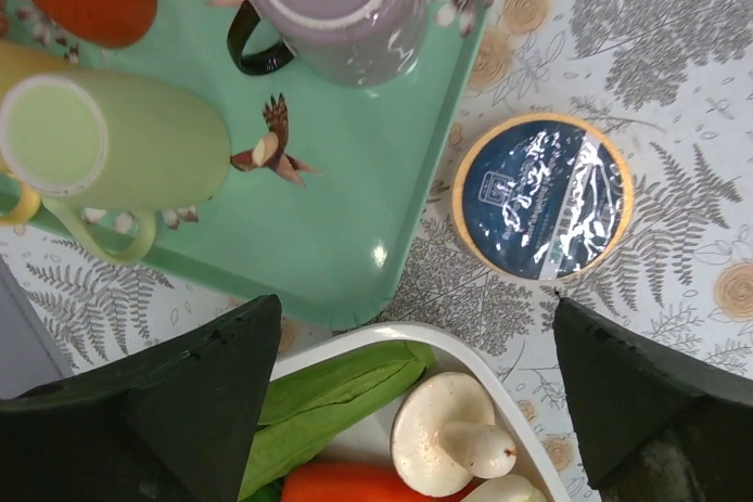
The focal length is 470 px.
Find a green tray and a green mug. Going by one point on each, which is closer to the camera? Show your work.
Green tray: pixel (318, 220), depth ≈ 32.2 cm
Green mug: pixel (122, 143), depth ≈ 22.8 cm
Compare the depths: 22.8 < 32.2
Closer to the camera: green mug
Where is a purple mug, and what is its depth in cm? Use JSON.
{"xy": [337, 21], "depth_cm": 22.0}
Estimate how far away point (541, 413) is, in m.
0.33
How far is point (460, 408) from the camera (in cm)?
30.0
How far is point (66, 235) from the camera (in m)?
0.33
